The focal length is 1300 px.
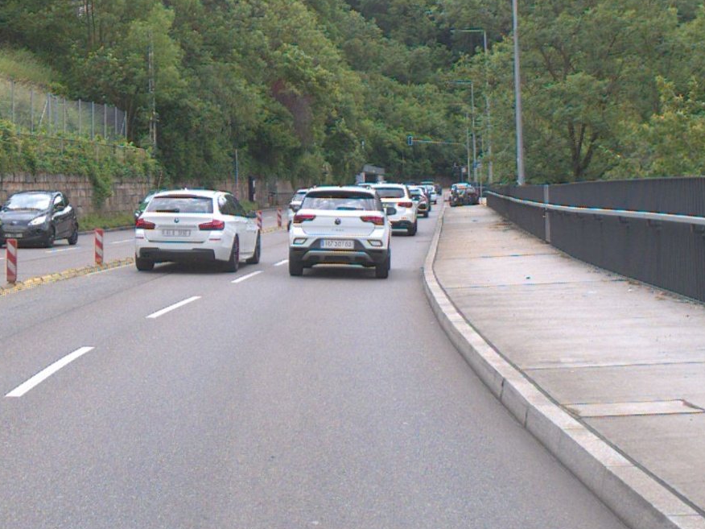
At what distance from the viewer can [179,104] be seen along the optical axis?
6388 cm

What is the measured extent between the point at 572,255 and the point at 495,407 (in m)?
15.2

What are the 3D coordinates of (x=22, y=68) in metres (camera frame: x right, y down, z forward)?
(-15.89, -8.98, 61.07)

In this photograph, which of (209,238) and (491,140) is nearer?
(209,238)

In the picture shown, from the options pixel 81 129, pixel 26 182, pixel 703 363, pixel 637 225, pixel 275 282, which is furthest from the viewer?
pixel 81 129

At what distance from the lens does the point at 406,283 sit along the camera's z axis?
71.4 feet

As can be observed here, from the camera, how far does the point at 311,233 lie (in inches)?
880

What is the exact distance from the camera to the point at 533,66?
50849 millimetres

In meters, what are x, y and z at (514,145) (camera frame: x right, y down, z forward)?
(6.13, -4.34, 50.51)

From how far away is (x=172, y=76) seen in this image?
202ft

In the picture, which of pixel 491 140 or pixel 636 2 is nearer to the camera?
pixel 636 2

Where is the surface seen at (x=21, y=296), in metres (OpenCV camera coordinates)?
(-4.71, 0.45, 18.21)

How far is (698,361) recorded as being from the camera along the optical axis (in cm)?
1011

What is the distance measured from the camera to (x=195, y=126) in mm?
62581

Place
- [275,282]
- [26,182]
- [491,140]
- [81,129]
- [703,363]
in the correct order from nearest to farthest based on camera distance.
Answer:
[703,363]
[275,282]
[26,182]
[491,140]
[81,129]

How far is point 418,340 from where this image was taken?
13.5 metres

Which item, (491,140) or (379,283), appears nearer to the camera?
(379,283)

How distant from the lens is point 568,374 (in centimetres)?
978

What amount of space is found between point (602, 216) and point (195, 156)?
152 ft

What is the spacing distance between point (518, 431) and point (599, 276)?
10453 mm

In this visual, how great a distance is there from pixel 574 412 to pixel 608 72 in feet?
130

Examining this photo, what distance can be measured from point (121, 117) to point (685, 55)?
32064 millimetres

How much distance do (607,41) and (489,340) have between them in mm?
35959
